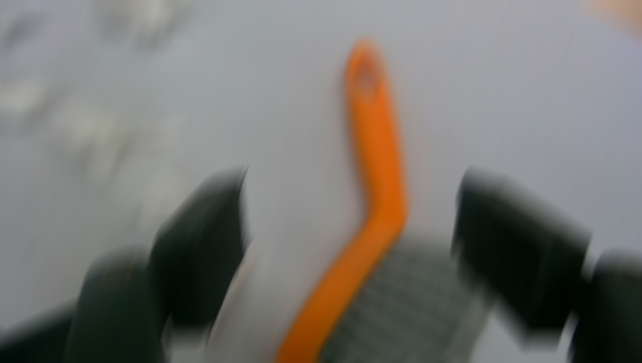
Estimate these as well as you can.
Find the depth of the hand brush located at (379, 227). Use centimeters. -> 17.1 centimetres
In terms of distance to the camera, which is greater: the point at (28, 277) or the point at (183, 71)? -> The point at (183, 71)
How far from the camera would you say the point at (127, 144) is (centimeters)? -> 18.7 centimetres
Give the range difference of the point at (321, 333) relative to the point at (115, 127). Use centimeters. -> -2.9 centimetres
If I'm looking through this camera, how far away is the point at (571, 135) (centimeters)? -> 20.1 centimetres
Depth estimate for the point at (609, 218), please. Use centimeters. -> 18.6 centimetres
